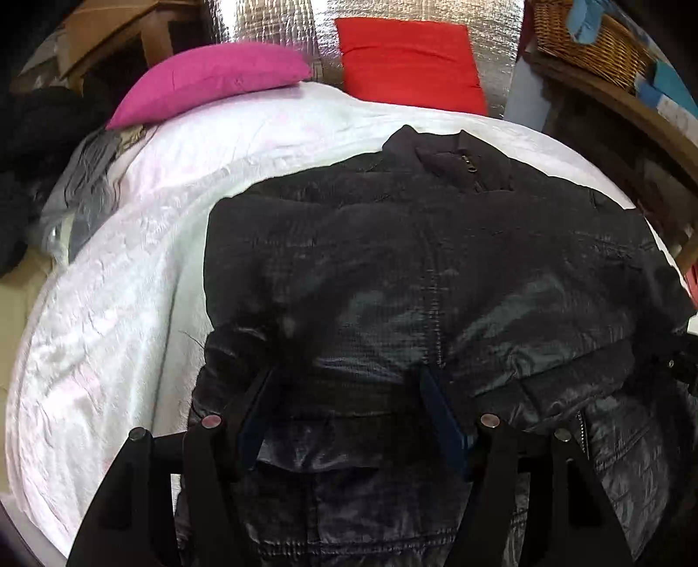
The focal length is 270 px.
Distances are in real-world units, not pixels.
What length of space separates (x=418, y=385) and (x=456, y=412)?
0.04 metres

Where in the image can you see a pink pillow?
(209, 83)

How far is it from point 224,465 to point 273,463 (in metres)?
0.06

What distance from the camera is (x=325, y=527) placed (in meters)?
0.10

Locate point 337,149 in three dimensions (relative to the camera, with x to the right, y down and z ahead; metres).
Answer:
(-0.015, -0.218, 0.348)

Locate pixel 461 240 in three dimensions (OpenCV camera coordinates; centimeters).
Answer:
(7.6, -3.9, 16.3)

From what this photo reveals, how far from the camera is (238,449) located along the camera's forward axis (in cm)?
6.6

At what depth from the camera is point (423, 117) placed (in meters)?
0.43

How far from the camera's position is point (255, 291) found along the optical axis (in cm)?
15.2

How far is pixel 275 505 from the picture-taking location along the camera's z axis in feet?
0.36

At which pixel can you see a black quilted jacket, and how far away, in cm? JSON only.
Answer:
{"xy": [392, 261], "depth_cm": 15.3}

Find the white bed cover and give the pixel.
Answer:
(109,327)

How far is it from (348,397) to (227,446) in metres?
0.07

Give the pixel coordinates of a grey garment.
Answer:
[87, 183]

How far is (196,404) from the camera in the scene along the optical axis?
120mm

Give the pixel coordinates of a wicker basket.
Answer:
(609,59)

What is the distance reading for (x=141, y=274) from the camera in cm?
21.9

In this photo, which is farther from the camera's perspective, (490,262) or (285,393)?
(490,262)

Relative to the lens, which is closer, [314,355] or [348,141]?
[314,355]

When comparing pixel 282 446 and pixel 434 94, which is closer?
pixel 282 446

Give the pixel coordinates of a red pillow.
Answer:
[410,60]

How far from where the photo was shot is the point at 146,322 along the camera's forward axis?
0.591 ft

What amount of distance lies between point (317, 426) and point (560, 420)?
0.472 feet
